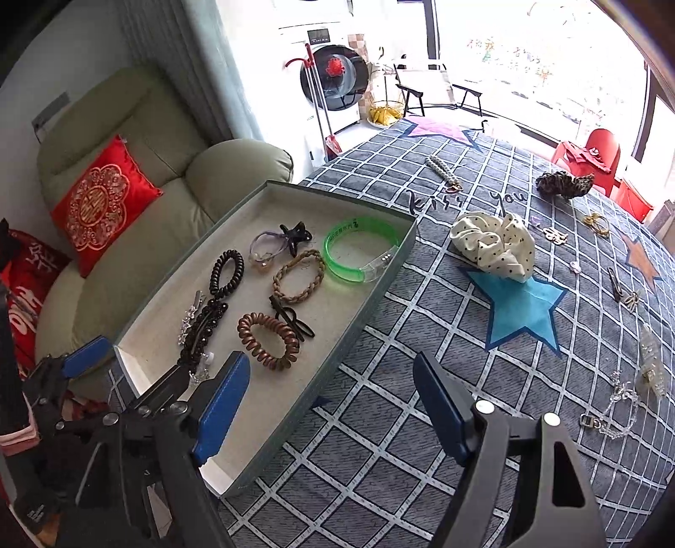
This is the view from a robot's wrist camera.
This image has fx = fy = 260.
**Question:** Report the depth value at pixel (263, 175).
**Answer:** 524 mm

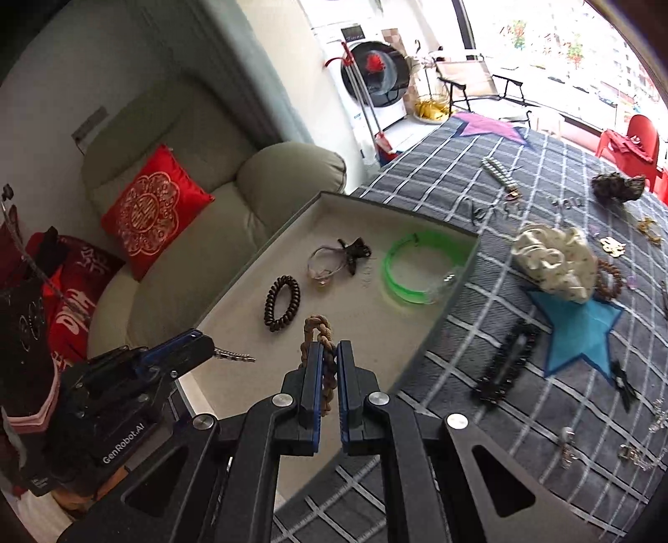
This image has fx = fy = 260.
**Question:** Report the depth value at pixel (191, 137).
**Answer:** 794 mm

